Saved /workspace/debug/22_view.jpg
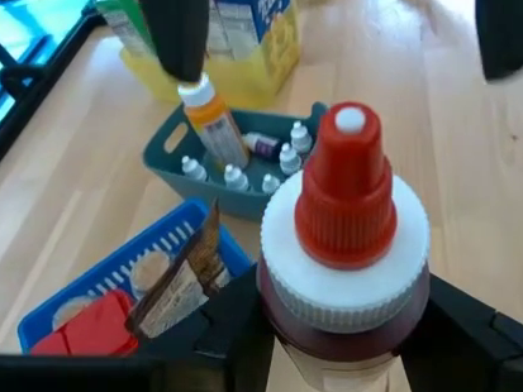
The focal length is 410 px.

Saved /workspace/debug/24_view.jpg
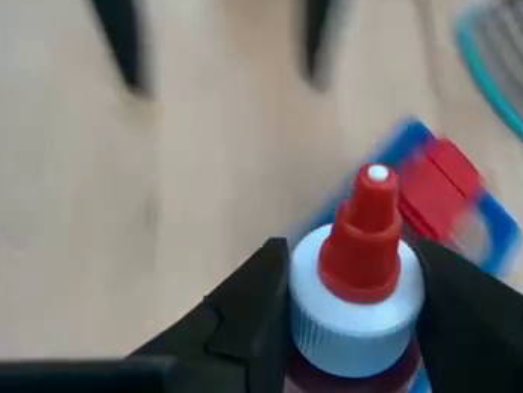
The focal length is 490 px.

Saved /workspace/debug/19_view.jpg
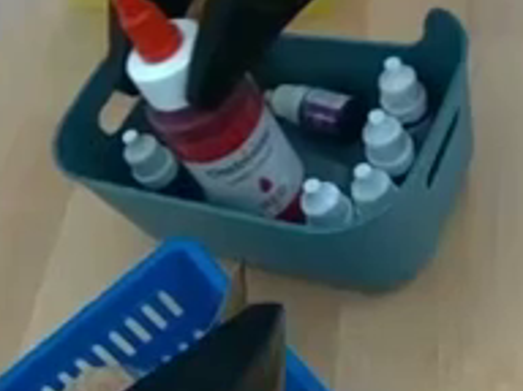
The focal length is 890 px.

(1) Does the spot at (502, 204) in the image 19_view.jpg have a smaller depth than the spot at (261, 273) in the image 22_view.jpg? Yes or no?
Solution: No
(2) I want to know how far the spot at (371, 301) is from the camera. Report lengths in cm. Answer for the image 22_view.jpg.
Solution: ~6.2 cm
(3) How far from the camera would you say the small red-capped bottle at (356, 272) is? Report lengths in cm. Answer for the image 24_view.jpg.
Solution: ~8.6 cm
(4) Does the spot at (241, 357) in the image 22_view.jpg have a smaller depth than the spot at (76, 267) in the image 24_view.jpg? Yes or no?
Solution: Yes
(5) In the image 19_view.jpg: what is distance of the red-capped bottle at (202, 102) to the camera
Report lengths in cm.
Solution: ~27.6 cm
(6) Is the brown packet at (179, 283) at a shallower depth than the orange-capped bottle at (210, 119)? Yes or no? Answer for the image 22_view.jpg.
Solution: Yes
